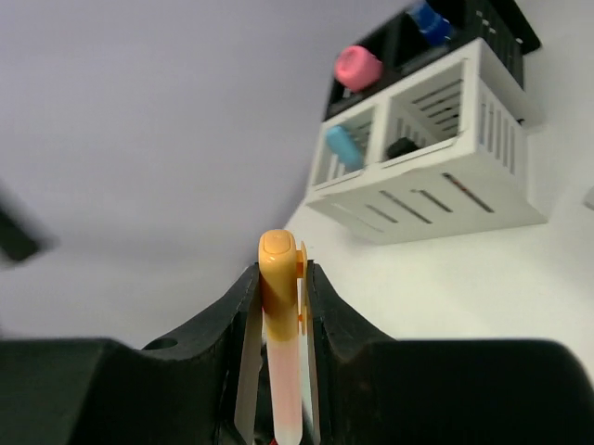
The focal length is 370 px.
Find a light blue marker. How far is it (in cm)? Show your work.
Position in the image: (342, 145)
Edge pixels: (336, 155), (355, 141)
Size in pixels = sqrt((355 - 336)**2 + (155 - 141)**2) = 24 px
Real size ~ 2.5 cm
Depth = focal length * real size / size in pixels = 370 * 2.5 / 24 = 38.5 cm
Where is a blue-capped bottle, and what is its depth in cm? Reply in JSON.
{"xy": [428, 20], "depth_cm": 33.0}
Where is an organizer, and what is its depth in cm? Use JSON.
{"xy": [437, 190], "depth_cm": 30.3}
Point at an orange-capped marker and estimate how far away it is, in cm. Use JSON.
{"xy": [277, 362], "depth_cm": 15.0}
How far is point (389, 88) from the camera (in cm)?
34.8
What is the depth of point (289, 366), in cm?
15.2
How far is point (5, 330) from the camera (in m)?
0.581
